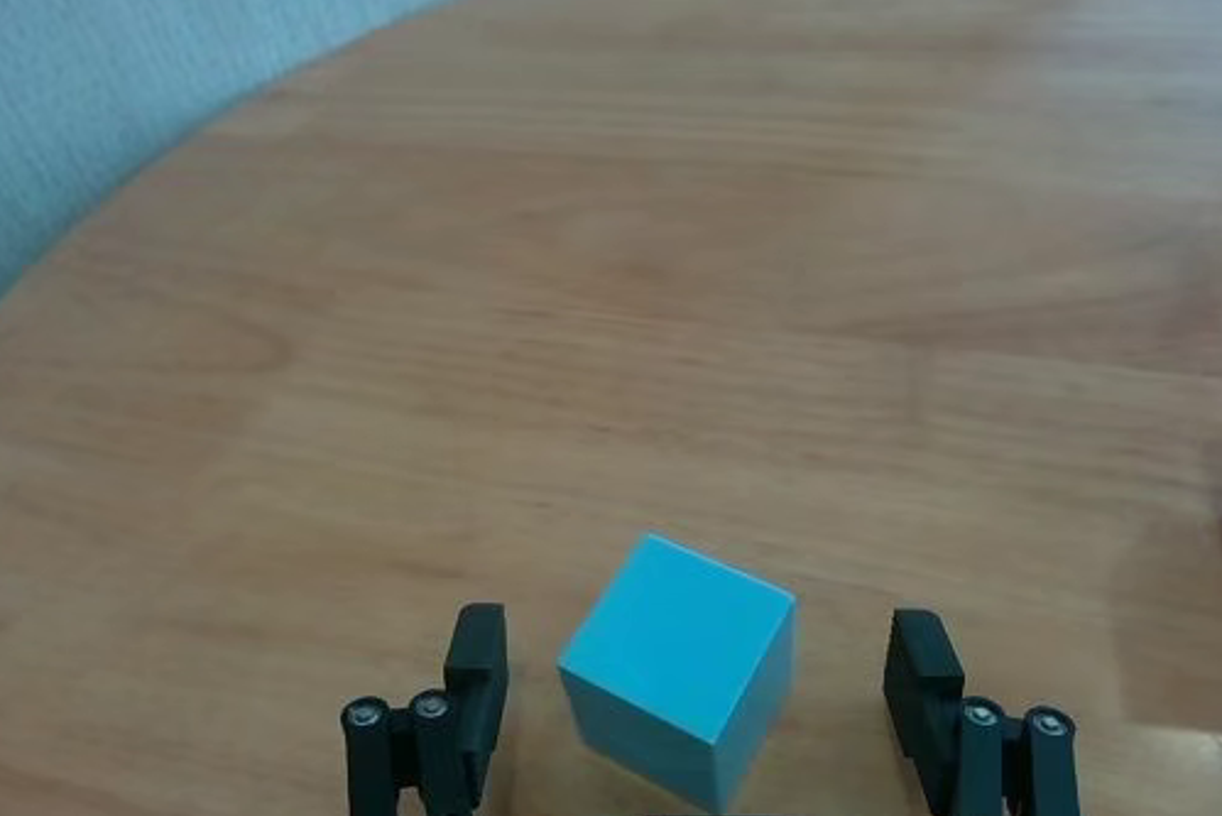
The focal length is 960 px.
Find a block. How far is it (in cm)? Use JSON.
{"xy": [679, 667], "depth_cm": 15.6}
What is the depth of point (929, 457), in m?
0.222
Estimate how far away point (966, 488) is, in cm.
21.4
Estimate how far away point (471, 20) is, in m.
0.412
